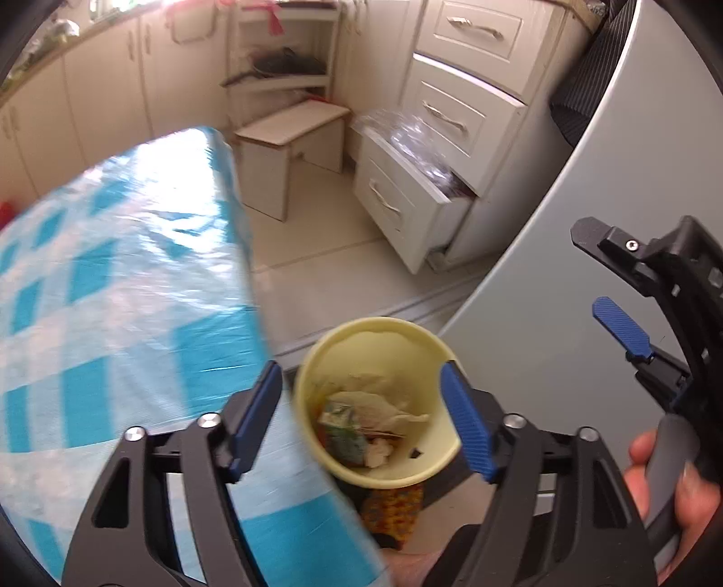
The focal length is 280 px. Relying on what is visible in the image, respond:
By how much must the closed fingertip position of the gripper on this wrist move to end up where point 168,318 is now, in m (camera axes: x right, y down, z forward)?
(-0.118, -0.020, 0.013)

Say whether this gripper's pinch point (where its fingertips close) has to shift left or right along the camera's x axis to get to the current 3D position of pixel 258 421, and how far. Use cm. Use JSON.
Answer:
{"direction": "left", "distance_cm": 3.3}

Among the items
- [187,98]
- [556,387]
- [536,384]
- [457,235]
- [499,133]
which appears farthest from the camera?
[187,98]

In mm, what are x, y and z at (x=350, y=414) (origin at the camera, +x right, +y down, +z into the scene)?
(-13, 184, 397)

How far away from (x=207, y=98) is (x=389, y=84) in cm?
78.4

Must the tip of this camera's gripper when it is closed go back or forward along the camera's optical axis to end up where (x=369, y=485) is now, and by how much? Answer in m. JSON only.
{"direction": "forward", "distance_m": 0.115}

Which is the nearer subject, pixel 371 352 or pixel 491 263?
pixel 371 352

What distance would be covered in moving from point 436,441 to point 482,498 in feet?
1.06

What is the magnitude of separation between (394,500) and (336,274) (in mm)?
544

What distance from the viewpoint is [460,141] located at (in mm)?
484

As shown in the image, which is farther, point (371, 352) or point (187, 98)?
point (187, 98)

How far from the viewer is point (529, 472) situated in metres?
0.05

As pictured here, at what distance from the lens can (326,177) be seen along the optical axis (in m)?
0.95

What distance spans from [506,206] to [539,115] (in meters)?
0.24

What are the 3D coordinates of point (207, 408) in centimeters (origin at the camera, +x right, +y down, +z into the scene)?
(-7.8, 5.9, 11.9)

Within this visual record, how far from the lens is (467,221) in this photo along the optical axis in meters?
0.58

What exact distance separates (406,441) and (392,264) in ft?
1.58

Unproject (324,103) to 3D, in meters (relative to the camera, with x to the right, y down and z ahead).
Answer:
(-0.121, -0.668, 0.804)

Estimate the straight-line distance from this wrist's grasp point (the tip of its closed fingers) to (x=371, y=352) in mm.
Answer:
274

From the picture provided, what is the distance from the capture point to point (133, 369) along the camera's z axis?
12.1 centimetres

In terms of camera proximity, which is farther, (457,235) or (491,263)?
(491,263)

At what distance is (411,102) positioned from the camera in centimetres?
55.3

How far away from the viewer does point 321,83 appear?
2.682ft

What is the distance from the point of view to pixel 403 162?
542 mm

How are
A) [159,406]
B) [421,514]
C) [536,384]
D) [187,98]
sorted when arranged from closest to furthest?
[159,406] < [536,384] < [421,514] < [187,98]

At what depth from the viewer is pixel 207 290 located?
0.16 metres

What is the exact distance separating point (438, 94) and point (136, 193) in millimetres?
586
